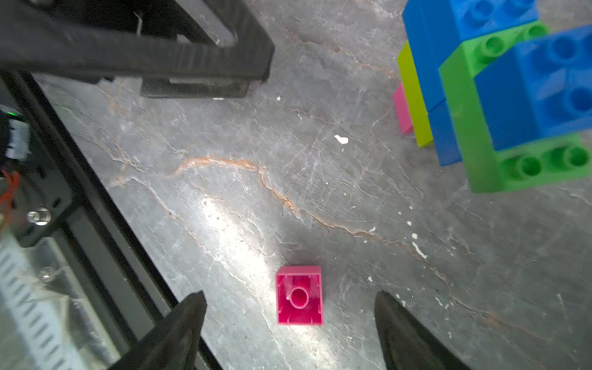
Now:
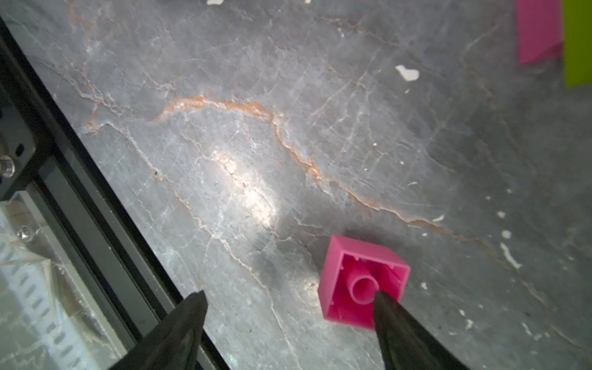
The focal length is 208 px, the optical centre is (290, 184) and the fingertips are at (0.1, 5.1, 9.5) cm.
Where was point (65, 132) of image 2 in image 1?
[95, 186]
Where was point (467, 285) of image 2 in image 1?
[398, 275]
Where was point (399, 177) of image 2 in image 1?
[344, 204]
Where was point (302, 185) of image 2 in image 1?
[280, 214]
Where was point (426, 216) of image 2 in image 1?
[364, 228]
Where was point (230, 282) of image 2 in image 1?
[229, 296]
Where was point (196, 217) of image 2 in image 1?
[202, 245]
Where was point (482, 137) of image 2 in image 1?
[389, 175]
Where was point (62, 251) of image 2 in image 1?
[79, 287]
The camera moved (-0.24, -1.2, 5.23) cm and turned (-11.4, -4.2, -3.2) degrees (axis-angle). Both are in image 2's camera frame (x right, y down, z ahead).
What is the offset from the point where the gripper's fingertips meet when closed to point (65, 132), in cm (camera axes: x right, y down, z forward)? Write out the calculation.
Match in image 1: (95, 186)
Lens distortion: small
With the camera's turn undone = (95, 186) rotated by (11.4, 4.2, 3.2) degrees = (119, 135)
Disparity in x = 119 - 65 = 54 px
Pixels from centre = 119 - 290 = -171 px
Depth = (focal length * move right - pixels from centre * move ahead) / disparity = (208 * (-0.24) - (-171) * 5.23) / 54 = (-49.92 - (-894.33)) / 54 = 844.41 / 54 = 15.6 cm
Right of the camera ~ -17.0 cm
Down from the camera ~ -3.7 cm
Offset = (right, down, depth) - fingertips = (-17.0, -3.7, 15.6) - (0.1, 5.1, 9.5) = (-17.1, -8.8, 6.1) cm
Between the fingers? no
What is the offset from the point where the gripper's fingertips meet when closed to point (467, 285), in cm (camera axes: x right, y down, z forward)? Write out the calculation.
Match in image 1: (398, 275)
Lens distortion: small
With the camera's turn undone = (398, 275) rotated by (11.4, 4.2, 3.2) degrees = (406, 238)
Disparity in x = 406 - 467 = -61 px
Pixels from centre = 406 - 290 = 116 px
Depth = (focal length * move right - pixels from centre * move ahead) / disparity = (208 * (-0.24) - 116 * 5.23) / (-61) = (-49.92 - 606.68) / (-61) = -656.6 / (-61) = 10.8 cm
Right of the camera ~ 9.3 cm
Down from the camera ~ 4.9 cm
Offset = (right, down, depth) - fingertips = (9.3, 4.9, 10.8) - (0.1, 5.1, 9.5) = (9.2, -0.2, 1.3) cm
Between the fingers? no
